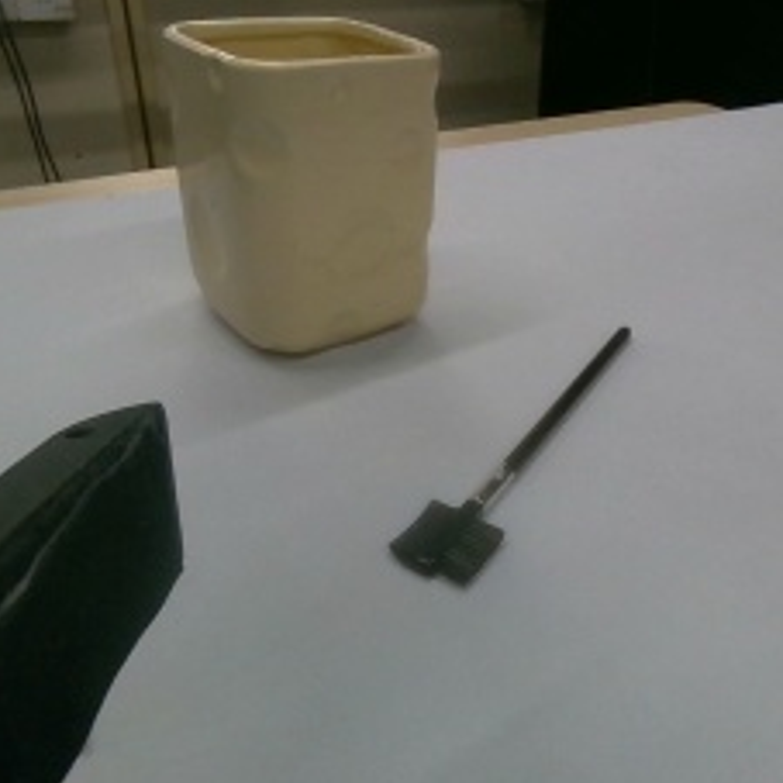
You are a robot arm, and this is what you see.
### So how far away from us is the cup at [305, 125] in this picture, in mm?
239 millimetres.

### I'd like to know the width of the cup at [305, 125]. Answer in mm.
95 millimetres.

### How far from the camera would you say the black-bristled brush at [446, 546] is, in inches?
8.4 inches.

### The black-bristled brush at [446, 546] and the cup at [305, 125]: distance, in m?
0.139 metres.

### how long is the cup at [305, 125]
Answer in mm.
135 millimetres.

